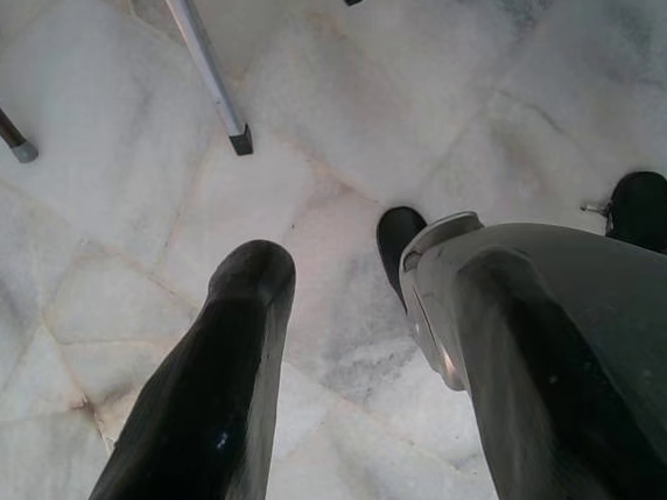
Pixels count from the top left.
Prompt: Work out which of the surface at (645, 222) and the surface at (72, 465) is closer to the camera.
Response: surface at (645, 222)

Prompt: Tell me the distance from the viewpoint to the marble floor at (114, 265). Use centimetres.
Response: 62.4

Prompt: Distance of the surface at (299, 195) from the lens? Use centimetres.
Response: 59.3

